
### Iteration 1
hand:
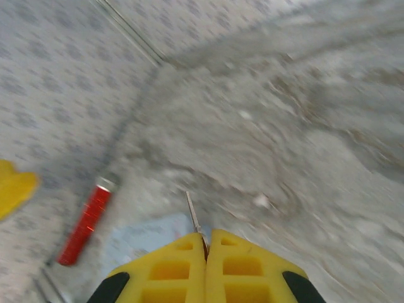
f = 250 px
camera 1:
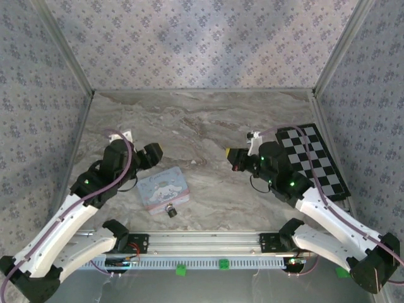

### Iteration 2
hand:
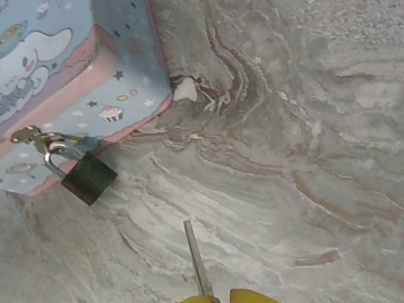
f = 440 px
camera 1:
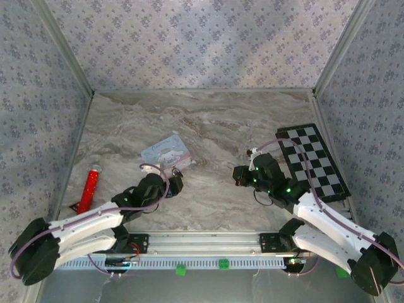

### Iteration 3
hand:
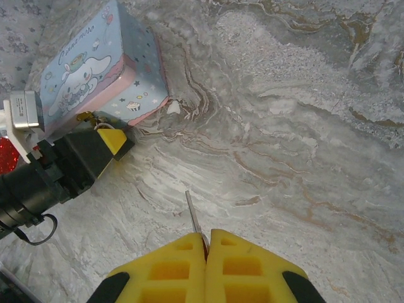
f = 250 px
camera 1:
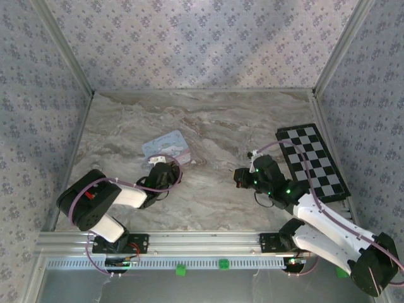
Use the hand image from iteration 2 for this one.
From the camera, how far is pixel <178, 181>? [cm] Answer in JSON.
{"answer_cm": 29.4}

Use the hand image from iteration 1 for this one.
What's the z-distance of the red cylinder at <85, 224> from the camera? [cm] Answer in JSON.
{"answer_cm": 57.4}

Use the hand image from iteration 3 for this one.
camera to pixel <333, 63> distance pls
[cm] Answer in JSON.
{"answer_cm": 20.9}

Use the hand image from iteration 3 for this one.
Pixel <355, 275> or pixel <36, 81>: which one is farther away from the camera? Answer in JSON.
{"answer": "pixel <36, 81>"}

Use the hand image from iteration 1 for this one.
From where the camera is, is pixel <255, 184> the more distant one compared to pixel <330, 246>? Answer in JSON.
{"answer": true}

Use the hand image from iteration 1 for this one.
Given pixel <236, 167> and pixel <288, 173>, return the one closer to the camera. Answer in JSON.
{"answer": "pixel <288, 173>"}

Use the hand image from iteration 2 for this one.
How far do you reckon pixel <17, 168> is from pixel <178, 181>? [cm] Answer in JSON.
{"answer_cm": 12.8}

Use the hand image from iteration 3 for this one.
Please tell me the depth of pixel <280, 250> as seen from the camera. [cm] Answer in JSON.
{"answer_cm": 19.7}

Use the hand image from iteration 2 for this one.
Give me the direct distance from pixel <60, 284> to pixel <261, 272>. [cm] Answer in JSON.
{"answer_cm": 17.0}

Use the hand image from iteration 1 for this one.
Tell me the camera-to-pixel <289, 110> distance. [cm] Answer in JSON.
{"answer_cm": 40.9}

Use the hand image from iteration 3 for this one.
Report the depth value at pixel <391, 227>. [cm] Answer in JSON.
{"answer_cm": 16.2}

